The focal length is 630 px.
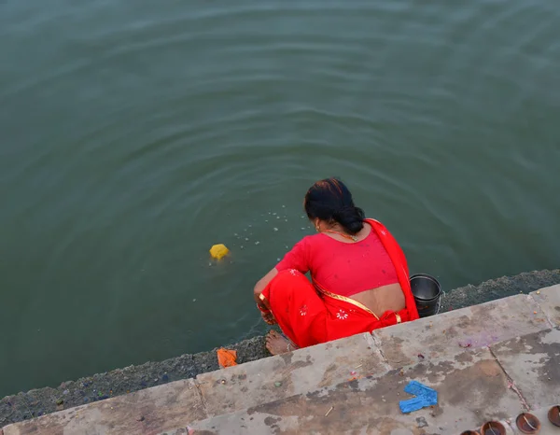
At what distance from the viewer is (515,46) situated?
297 inches

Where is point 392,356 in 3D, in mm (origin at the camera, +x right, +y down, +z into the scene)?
(587, 724, 3293)

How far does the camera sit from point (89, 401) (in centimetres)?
394

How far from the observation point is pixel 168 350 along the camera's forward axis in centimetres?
473

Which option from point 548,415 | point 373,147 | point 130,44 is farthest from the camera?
point 130,44

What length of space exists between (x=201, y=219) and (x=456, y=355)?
3063mm

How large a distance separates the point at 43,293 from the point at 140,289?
2.58 feet

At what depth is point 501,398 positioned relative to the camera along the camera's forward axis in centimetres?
300

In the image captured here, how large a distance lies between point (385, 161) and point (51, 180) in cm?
324

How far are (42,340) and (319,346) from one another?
2516mm

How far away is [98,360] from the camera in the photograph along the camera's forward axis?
4695mm

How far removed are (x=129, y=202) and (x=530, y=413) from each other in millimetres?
4076

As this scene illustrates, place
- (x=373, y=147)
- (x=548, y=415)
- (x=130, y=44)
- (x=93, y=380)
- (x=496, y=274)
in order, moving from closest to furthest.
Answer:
(x=548, y=415), (x=93, y=380), (x=496, y=274), (x=373, y=147), (x=130, y=44)

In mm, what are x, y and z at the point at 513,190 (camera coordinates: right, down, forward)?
(2187, -249, 5898)

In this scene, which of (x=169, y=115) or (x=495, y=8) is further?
(x=495, y=8)

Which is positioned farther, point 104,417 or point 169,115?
point 169,115

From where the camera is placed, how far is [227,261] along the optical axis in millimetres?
5387

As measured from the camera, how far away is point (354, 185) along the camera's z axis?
597 centimetres

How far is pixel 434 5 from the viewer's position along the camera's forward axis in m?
8.05

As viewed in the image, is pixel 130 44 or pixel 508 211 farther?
pixel 130 44

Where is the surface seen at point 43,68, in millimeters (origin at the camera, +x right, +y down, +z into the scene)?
(-2756, -1734, 7344)

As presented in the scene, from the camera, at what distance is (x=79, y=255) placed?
5.42 m

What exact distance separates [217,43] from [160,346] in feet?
13.6
